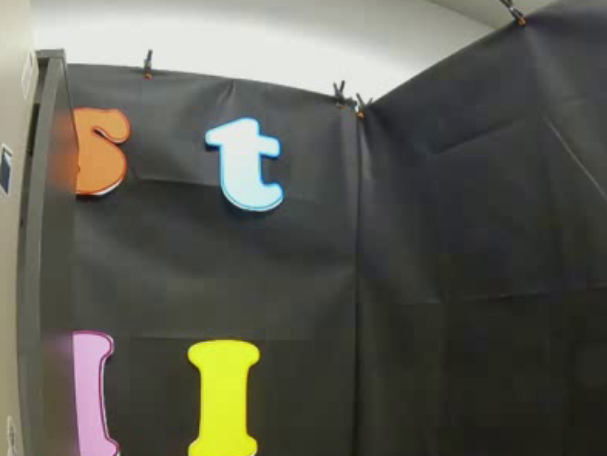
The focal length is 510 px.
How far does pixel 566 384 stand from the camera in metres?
0.74

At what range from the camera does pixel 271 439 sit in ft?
3.71

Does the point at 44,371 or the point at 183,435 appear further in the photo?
the point at 183,435

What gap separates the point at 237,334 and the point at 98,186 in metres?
0.55

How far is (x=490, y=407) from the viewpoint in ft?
2.87

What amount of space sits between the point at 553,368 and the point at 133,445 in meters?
0.94

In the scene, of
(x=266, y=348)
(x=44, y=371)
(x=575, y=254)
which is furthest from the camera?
(x=266, y=348)

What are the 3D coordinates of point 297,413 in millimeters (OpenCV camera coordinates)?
(-9, 533, 1182)

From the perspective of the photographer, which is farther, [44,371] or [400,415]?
[400,415]

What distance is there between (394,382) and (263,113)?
94.6 centimetres

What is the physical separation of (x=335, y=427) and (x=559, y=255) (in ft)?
2.52

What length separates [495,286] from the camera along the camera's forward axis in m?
0.96

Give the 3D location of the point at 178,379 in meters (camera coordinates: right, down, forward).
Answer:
(-0.297, 0.405, 1.101)

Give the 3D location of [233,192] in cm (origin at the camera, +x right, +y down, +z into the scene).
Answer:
(-18.3, -11.1, 132.4)

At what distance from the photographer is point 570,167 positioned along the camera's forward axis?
844 mm

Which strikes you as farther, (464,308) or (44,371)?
(464,308)

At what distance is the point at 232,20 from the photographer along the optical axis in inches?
64.75

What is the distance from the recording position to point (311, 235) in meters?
1.38

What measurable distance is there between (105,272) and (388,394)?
30.57 inches

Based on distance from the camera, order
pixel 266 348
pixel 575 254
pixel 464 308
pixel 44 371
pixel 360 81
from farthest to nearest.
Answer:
pixel 360 81, pixel 266 348, pixel 464 308, pixel 575 254, pixel 44 371

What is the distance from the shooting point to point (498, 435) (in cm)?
83.4

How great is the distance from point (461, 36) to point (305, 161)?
132.2 centimetres

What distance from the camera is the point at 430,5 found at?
2.19 m
